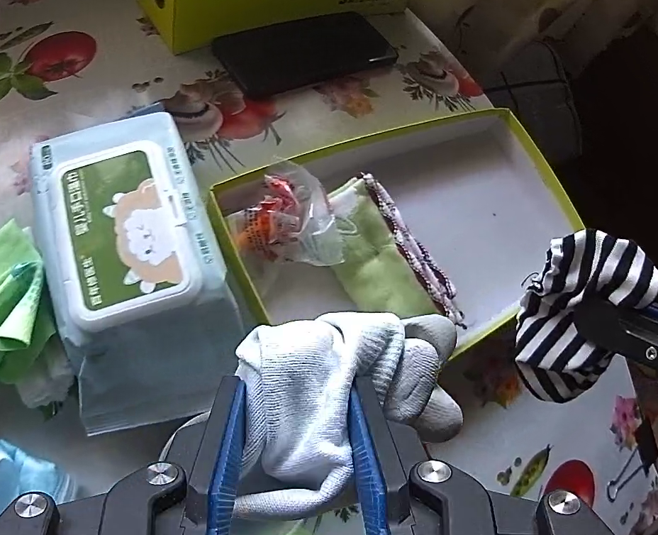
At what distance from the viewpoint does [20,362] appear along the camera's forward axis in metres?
0.181

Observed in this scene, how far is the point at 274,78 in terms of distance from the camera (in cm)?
32.6

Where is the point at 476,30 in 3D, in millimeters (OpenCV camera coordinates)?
(197, -307, 486)

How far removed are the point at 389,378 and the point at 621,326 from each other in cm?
9.8

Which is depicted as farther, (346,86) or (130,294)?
(346,86)

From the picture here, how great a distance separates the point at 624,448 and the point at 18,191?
1.781 ft

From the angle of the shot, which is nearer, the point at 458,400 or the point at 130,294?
the point at 130,294

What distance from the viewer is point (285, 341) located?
12.0cm

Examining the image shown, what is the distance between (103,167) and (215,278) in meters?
0.085

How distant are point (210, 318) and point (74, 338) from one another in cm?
6.5

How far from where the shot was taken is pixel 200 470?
7.8 cm

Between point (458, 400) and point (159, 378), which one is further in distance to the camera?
point (458, 400)

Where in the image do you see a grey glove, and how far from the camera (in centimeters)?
[337, 378], 11.7 centimeters

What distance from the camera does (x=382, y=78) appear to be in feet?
1.235

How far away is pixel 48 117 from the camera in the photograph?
26.7 cm

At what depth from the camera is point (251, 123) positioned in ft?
1.030

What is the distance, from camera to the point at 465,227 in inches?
12.99

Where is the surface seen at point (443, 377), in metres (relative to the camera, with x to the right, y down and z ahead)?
(0.079, 0.074, 0.284)
